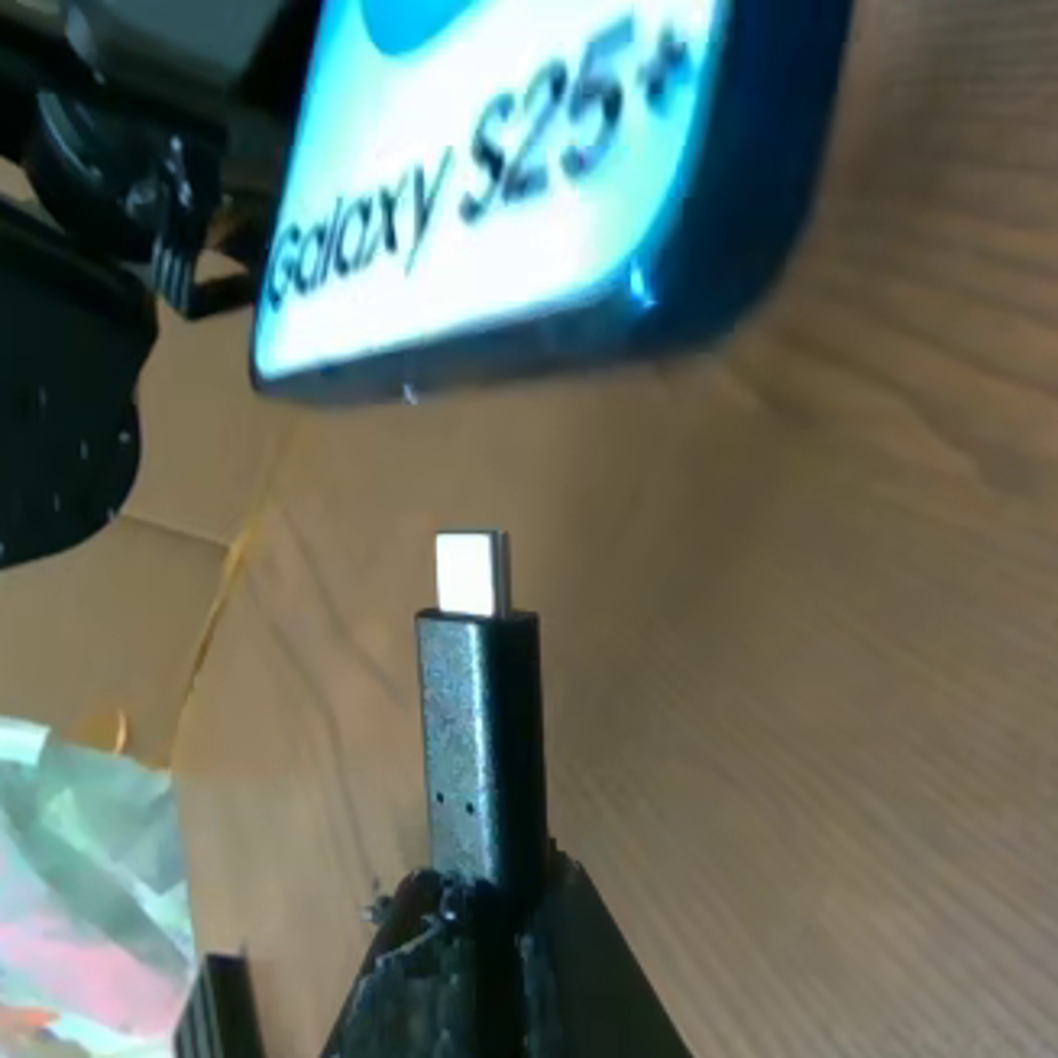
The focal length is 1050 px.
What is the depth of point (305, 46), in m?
0.129
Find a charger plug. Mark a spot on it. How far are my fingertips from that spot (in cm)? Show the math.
Where the fingertips would meet: pixel (463, 953), depth ≈ 9.5 cm
Charger plug: pixel (477, 732), depth ≈ 8.8 cm
Forward = object depth − fingertip depth = 8.8 − 9.5 = -0.7 cm
Right of the fingertips ≈ 0.1 cm
Down from the fingertips ≈ -2.1 cm
Distance = √(forward² + right² + down²) = √((-0.7)² + 0.1² + (-2.1)²) = 2.2 cm
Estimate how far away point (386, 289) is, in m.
0.083
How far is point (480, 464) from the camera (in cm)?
50.2
